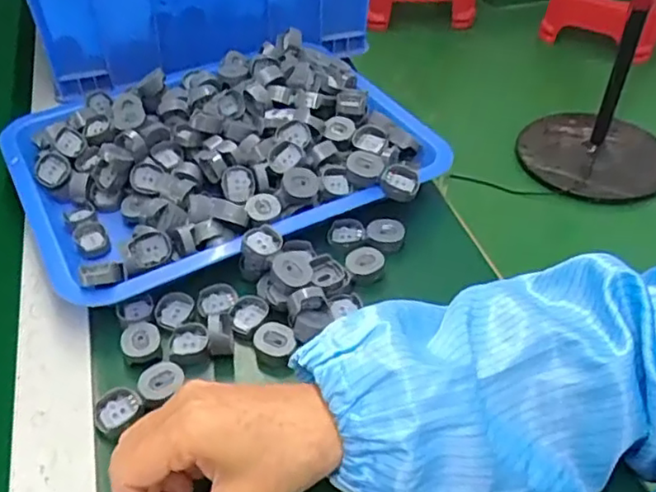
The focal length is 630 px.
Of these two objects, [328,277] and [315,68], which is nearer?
[328,277]

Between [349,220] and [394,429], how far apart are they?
0.228 meters

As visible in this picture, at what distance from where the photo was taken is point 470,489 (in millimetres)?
312

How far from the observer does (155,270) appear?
1.414ft

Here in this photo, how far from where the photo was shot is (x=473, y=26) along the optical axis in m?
2.315

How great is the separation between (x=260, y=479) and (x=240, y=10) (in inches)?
19.57

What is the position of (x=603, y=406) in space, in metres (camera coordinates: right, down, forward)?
(0.143, 0.084, 0.339)

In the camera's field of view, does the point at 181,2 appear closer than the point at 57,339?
No

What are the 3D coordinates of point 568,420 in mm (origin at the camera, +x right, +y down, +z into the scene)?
(128, 93, 346)

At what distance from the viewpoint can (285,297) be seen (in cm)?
42.4

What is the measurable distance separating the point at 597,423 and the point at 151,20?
1.723 ft

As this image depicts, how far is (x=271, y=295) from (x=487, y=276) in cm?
18.7

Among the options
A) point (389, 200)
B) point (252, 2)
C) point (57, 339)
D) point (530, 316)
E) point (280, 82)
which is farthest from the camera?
point (252, 2)

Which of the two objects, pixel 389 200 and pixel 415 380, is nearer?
pixel 415 380

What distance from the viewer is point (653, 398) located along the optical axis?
0.335 m

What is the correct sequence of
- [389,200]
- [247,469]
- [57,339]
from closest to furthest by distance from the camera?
[247,469] < [57,339] < [389,200]

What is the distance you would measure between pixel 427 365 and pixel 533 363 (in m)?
0.079

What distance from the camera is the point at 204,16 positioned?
0.636 m

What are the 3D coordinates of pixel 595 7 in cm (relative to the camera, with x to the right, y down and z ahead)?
(90.5, -81.1, 220.8)

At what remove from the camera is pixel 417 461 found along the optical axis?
30.1cm

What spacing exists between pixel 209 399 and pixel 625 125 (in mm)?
1746

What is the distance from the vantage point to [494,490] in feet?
1.030

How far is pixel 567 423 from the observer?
0.347 m
